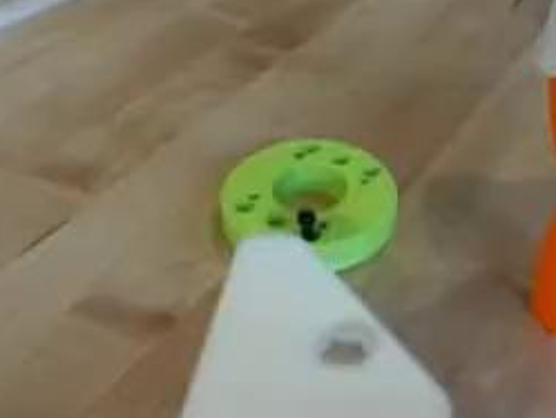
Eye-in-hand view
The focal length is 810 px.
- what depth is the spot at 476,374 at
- 35.4 centimeters.
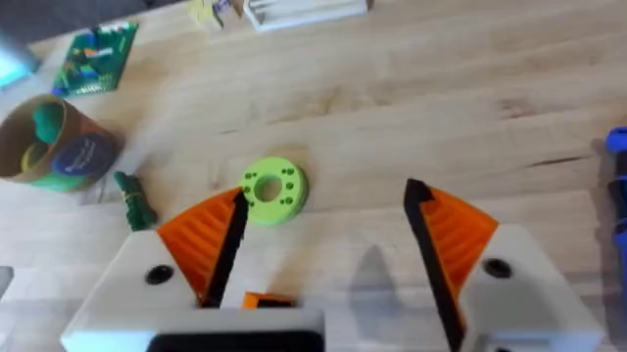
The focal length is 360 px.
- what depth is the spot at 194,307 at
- 10.4 centimeters.
